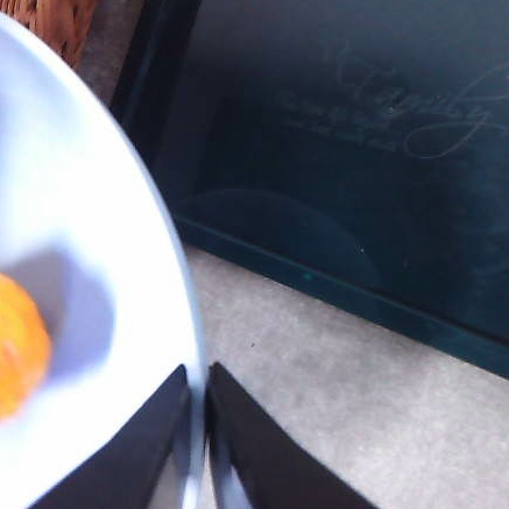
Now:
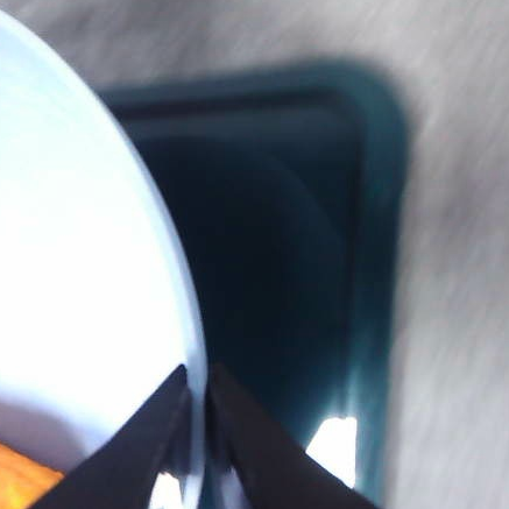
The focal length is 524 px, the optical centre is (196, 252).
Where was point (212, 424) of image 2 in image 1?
on the gripper
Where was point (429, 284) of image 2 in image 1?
out of view
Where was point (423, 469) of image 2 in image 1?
out of view
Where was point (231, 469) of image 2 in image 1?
on the gripper
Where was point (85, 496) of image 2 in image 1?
on the gripper
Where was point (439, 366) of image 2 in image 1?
out of view
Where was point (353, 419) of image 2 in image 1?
out of view
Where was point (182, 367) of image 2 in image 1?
on the gripper
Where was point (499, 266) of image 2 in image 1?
out of view
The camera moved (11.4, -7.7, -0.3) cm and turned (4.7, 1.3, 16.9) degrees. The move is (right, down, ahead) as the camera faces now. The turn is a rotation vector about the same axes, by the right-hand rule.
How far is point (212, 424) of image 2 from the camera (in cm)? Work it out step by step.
Same point in image 1: it moves with the camera, so can't triangulate
Estimated depth ≈ 10.2 cm
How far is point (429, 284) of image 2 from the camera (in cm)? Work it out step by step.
Same point in image 1: out of view, so can't triangulate
Estimated depth ≈ 15.3 cm
